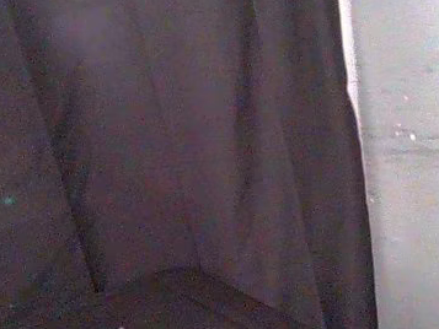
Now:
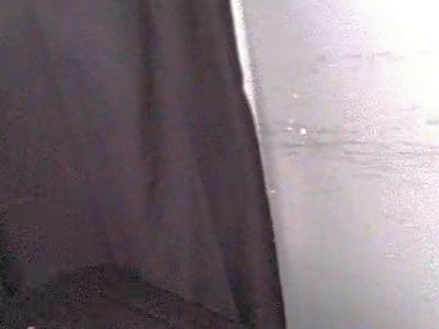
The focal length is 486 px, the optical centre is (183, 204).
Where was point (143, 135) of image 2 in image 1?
[236, 136]
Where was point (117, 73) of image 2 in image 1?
[213, 71]
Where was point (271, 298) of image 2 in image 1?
[364, 314]
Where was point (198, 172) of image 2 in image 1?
[292, 176]
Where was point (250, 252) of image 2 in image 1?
[344, 263]
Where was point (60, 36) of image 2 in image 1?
[159, 33]
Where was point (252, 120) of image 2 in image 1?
[354, 123]
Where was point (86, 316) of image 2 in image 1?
[171, 318]
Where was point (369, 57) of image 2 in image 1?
out of view
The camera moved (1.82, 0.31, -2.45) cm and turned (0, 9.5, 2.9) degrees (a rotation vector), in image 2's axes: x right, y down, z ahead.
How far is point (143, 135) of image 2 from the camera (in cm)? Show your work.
Same point in image 1: (236, 136)
Lens distortion: small
Without the rotation = (236, 136) rotated by (0, -9.5, -2.9) degrees = (152, 136)
Parallax in x = 152 - 143 = 9 px, too small to triangulate
Estimated depth ≈ 85.5 cm
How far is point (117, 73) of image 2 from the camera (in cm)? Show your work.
Same point in image 1: (213, 71)
Lens distortion: small
Without the rotation = (213, 71) rotated by (0, -9.5, -2.9) degrees = (125, 71)
Parallax in x = 125 - 117 = 8 px, too small to triangulate
Estimated depth ≈ 81.5 cm
